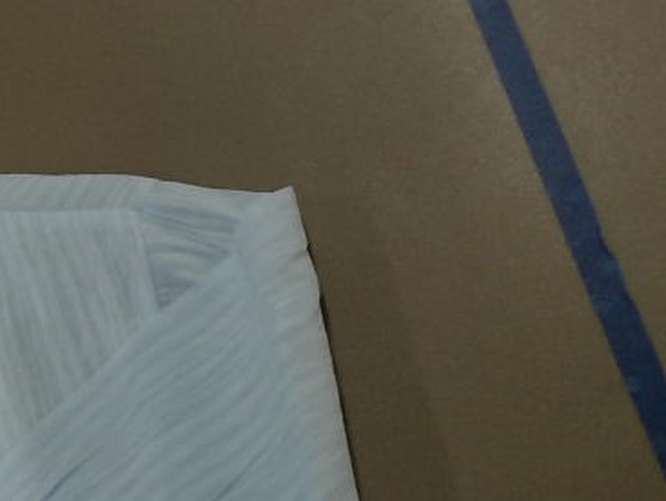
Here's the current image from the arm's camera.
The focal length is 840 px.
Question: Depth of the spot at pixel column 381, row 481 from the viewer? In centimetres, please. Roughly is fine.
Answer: 21

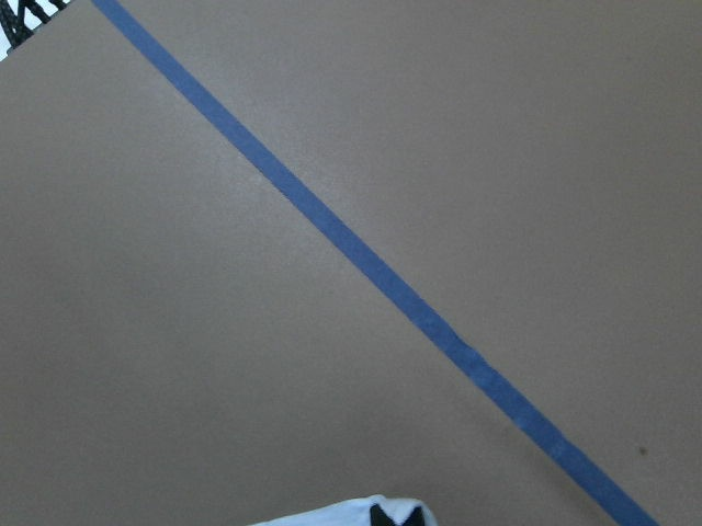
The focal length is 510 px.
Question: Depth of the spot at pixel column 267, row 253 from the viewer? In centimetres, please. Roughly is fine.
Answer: 23

